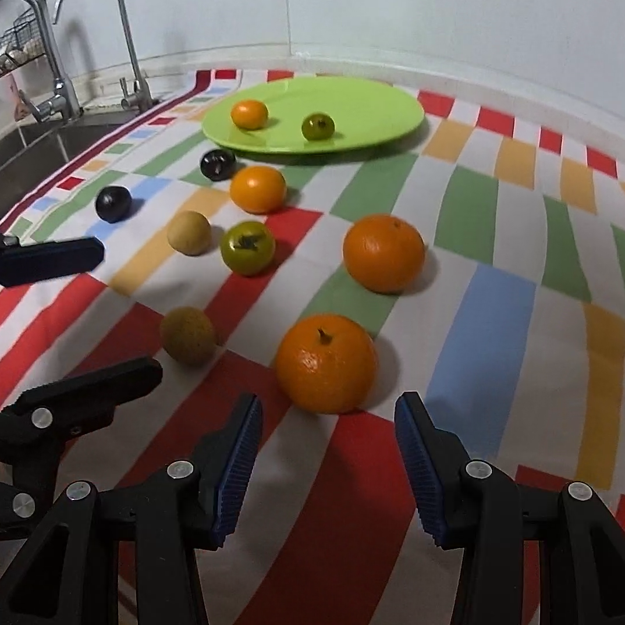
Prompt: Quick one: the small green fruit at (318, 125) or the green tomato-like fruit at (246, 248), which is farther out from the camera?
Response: small green fruit

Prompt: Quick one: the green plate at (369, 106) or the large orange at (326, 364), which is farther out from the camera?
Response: green plate

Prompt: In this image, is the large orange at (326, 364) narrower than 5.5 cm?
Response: yes

